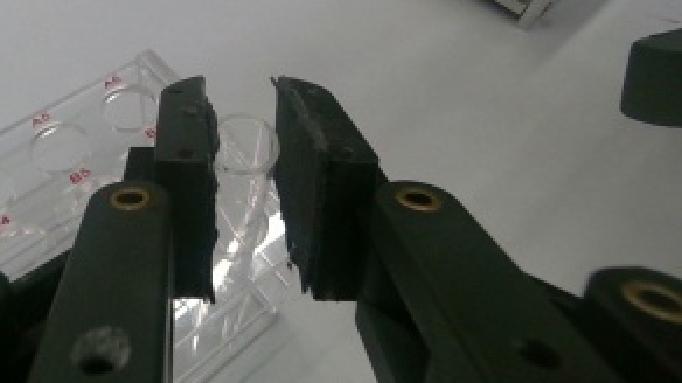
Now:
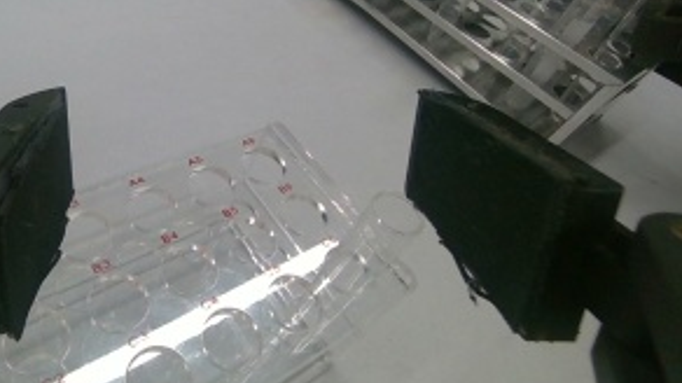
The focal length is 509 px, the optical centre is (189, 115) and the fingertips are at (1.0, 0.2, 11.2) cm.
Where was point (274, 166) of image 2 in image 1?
[146, 105]
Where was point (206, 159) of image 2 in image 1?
[56, 116]
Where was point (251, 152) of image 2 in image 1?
[119, 93]
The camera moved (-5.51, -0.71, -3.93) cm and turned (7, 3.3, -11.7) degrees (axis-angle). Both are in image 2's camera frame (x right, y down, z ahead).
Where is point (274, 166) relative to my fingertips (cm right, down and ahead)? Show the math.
In image 1: (146, 105)
Lens distortion: small
Corrected for the turn = (146, 105) rotated by (-7, -3.3, 11.7) degrees = (113, 155)
Shift in x = 113 − 274 = -161 px
Pixels from centre = 113 − 189 = -76 px
Depth = (focal length × move right − pixels from centre × move ahead) ÷ shift = (509 × (-5.51) − (-76) × (-3.93)) ÷ (-161) = (-2804.59 − 298.68) ÷ (-161) = -3103.27 ÷ (-161) = 19.3 cm
Right of the camera = (x − centre x) × depth ÷ focal length = (274 − 189) × 19.3 ÷ 509 = 3.2 cm
Down from the camera = (y − centre y) × depth ÷ focal length = (166 − 115) × 19.3 ÷ 509 = 1.9 cm
Offset = (right, down, depth) − fingertips = (3.2, 1.9, 19.3) − (1.0, 0.2, 11.2) = (2.2, 1.7, 8.1) cm
Is that point where the fingertips would close? no
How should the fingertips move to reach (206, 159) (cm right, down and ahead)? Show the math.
In image 1: (56, 116)
Lens distortion: small
Corrected for the turn = (56, 116) rotated by (-7, -3.3, 11.7) degrees = (20, 148)
Shift in x = 20 − 206 = -186 px
Pixels from centre = 20 − 189 = -169 px
Depth = (focal length × move right − pixels from centre × move ahead) ÷ shift = (509 × (-5.51) − (-169) × (-3.93)) ÷ (-186) = (-2804.59 − 664.17) ÷ (-186) = -3468.76 ÷ (-186) = 18.6 cm
Right of the camera = (x − centre x) × depth ÷ focal length = (206 − 189) × 18.6 ÷ 509 = 0.6 cm
Down from the camera = (y − centre y) × depth ÷ focal length = (159 − 115) × 18.6 ÷ 509 = 1.6 cm
Offset = (right, down, depth) − fingertips = (0.6, 1.6, 18.6) − (1.0, 0.2, 11.2) = (-0.4, 1.4, 7.4) cm
Is that point where the fingertips would close? no
